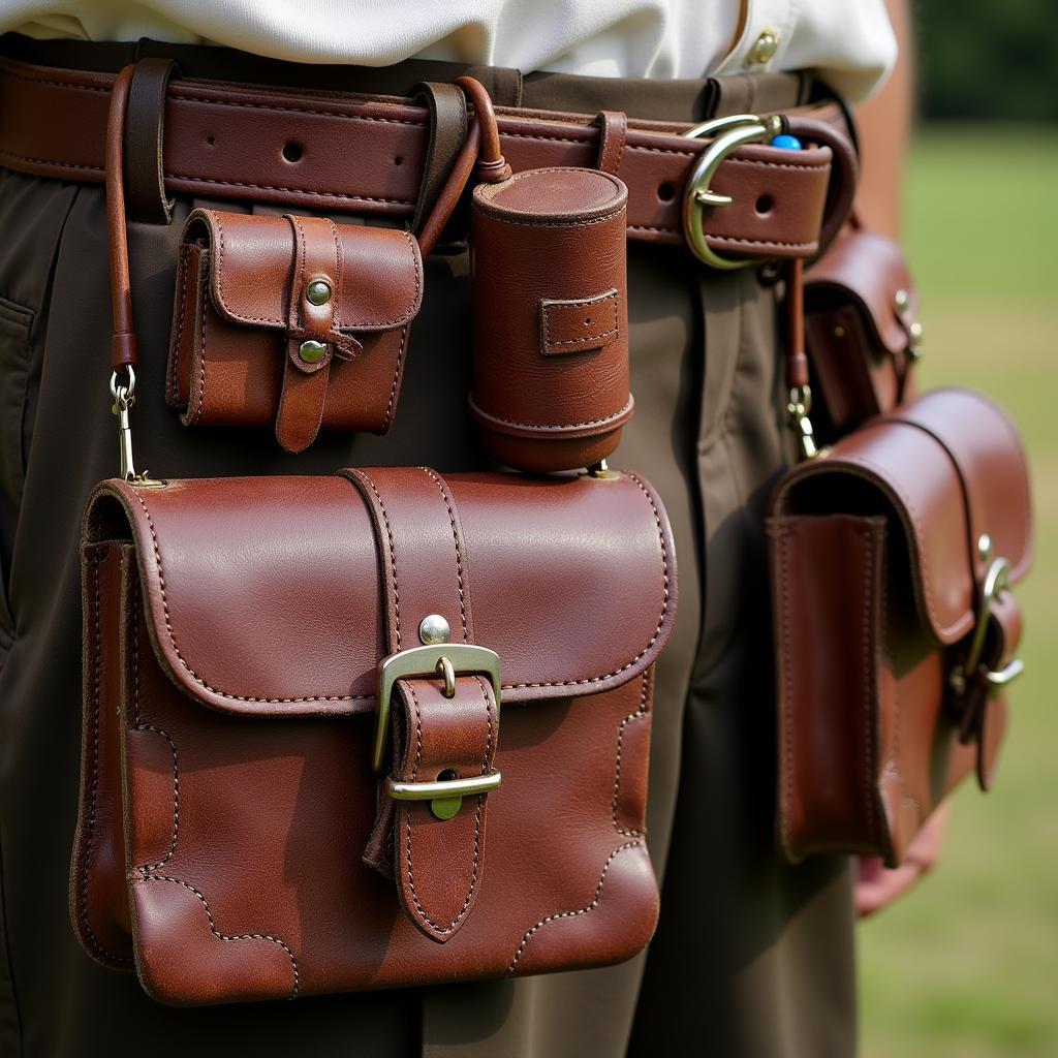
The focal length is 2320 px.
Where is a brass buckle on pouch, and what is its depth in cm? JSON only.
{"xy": [427, 667], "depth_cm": 76.8}
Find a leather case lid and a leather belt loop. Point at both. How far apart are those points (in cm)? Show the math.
Leather case lid: at (322, 583), depth ≈ 76.2 cm
Leather belt loop: at (146, 143), depth ≈ 77.6 cm
Gap in the image plane ≈ 15.9 cm
Depth gap = 77.6 − 76.2 = 1.4 cm
Straight-line distance = √(gap in the image plane² + depth gap²) = √(15.9² + 1.4²) = 16.0 cm
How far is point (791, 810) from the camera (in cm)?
89.1
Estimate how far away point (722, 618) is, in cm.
88.3
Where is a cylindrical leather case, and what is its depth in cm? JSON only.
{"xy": [550, 318], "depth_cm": 79.3}
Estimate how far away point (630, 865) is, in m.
0.82
